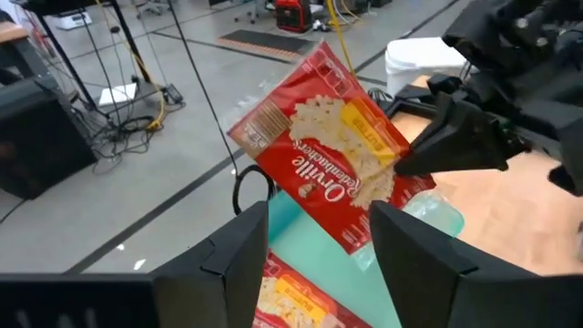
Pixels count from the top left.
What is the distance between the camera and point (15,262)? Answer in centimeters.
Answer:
Approx. 146.7 centimeters
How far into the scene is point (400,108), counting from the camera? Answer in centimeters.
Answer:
Approx. 57.5 centimeters
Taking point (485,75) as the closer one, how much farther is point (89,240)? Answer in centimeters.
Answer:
Approx. 130.4 centimeters
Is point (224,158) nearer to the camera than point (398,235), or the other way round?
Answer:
Point (398,235)
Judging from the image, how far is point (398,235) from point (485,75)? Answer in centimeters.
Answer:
Approx. 20.9 centimeters
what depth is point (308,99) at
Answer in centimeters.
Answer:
Approx. 23.6 centimeters
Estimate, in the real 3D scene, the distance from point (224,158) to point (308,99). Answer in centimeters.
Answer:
Approx. 176.4 centimeters
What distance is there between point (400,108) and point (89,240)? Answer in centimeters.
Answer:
Approx. 167.0 centimeters
